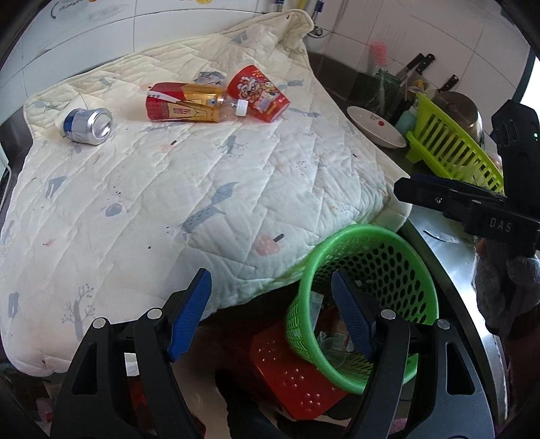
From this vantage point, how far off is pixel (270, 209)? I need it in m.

Approximately 0.250 m.

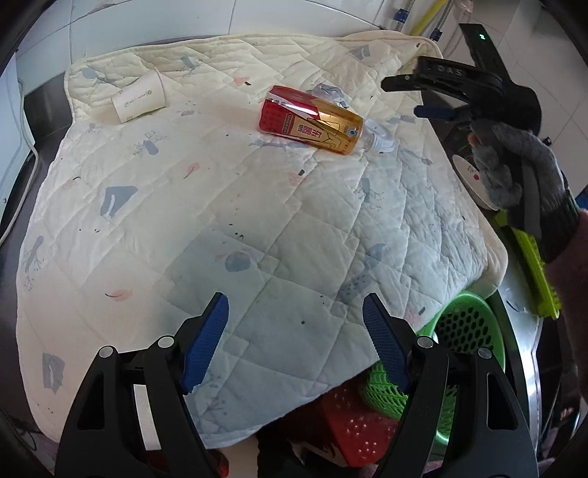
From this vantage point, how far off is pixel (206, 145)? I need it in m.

Approximately 0.259 m.

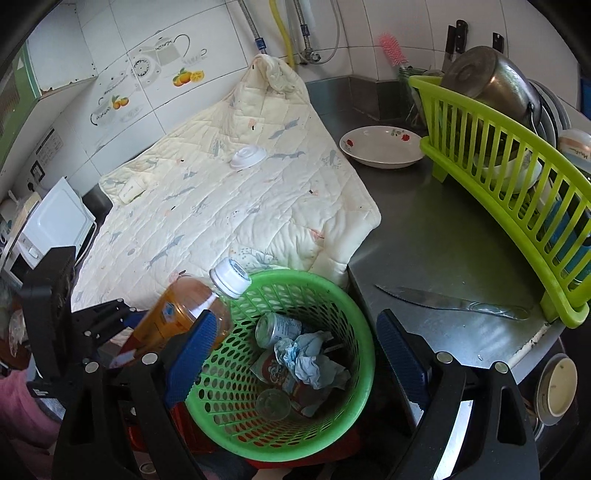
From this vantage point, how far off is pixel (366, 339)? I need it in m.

Approximately 0.245 m.

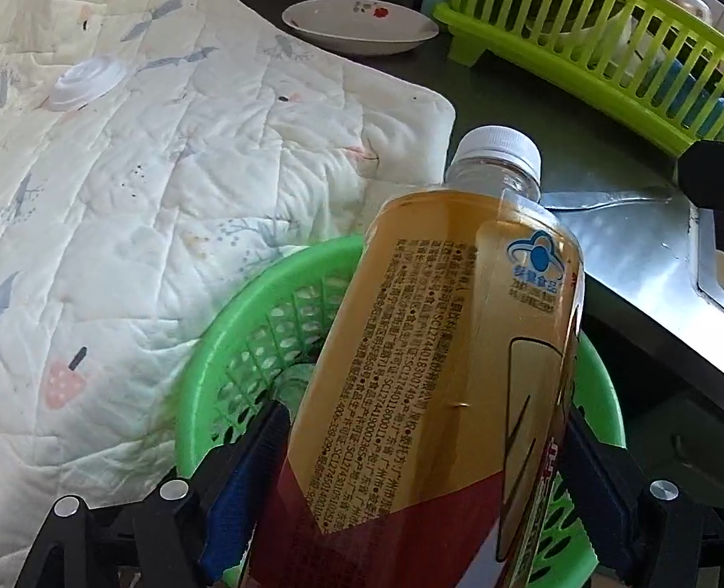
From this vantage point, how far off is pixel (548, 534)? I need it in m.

Approximately 0.214 m.

